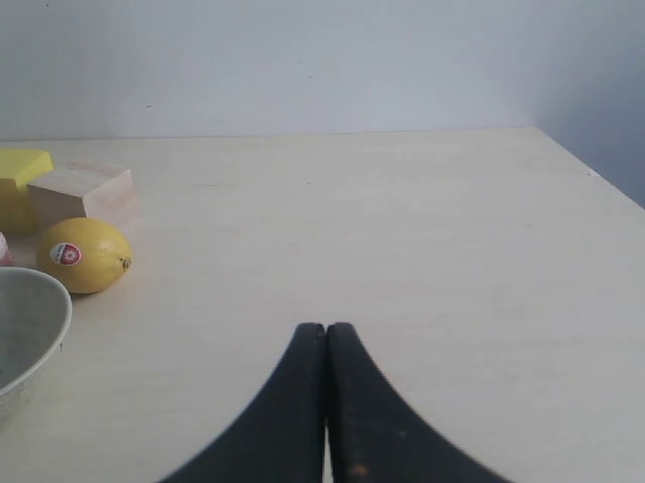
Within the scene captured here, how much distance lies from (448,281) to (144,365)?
24.4 centimetres

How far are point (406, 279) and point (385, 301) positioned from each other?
3.5cm

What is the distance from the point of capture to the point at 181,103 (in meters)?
0.667

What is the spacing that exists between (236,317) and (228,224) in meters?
0.137

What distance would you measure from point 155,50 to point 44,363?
1.518 ft

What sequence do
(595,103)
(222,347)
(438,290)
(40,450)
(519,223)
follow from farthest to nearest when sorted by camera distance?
(595,103) > (519,223) > (438,290) > (222,347) > (40,450)

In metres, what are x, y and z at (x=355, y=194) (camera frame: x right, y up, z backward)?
(0.037, 0.030, -0.546)

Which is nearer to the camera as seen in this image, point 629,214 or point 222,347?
point 222,347

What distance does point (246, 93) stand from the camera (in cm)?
66.4

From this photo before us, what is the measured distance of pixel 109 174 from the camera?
45.8 cm

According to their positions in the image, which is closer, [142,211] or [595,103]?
[142,211]

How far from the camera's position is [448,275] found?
42.4cm

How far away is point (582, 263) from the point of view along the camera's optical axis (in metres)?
0.442

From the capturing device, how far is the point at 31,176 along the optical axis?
459 millimetres

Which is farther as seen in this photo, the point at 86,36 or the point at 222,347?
the point at 86,36

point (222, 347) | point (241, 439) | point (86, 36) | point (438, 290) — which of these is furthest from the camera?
point (86, 36)

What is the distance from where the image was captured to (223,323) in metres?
0.370

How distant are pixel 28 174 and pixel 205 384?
277 mm

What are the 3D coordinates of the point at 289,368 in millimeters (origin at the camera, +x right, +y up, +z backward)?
(-6, -27, -93)

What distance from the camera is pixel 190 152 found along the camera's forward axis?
2.116 feet

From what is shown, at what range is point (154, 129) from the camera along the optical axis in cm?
68.6

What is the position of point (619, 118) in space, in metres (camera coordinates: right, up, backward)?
(0.430, 0.149, -0.724)

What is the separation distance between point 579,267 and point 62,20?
632 mm
